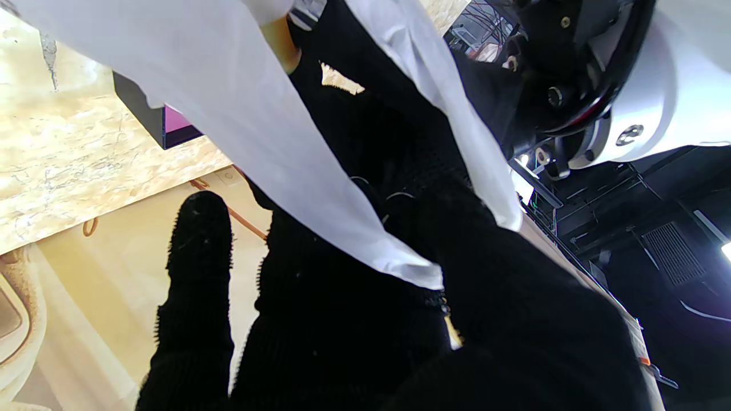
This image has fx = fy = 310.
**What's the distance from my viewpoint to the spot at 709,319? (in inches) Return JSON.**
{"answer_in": 80.1}

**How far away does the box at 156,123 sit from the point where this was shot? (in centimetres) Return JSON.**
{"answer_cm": 26.2}

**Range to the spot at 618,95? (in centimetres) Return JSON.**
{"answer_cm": 12.4}

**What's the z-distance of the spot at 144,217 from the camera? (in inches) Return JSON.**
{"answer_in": 18.0}

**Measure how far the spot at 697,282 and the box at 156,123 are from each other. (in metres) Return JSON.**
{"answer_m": 3.335}

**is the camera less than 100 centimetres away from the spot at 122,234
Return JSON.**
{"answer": true}

